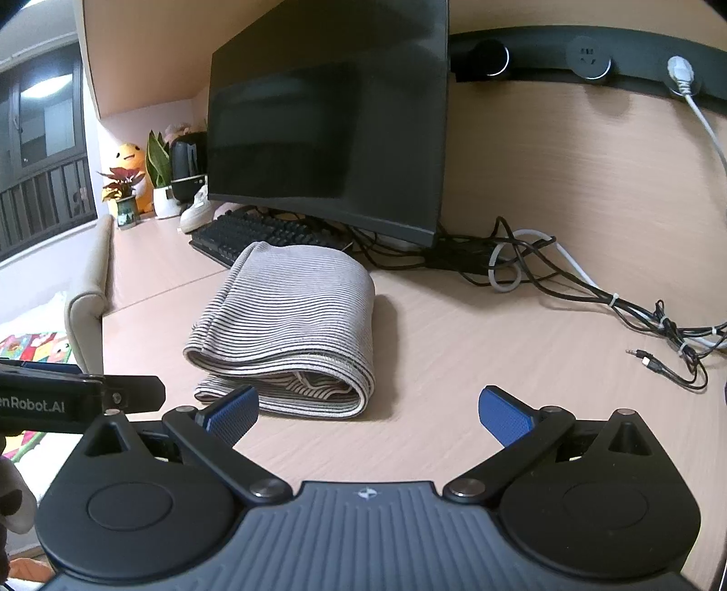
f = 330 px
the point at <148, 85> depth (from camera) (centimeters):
100.9
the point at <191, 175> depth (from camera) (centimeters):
102.9
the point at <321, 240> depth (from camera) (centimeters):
49.7
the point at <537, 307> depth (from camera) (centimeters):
40.0
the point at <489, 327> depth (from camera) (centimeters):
36.6
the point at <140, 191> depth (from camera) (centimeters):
124.2
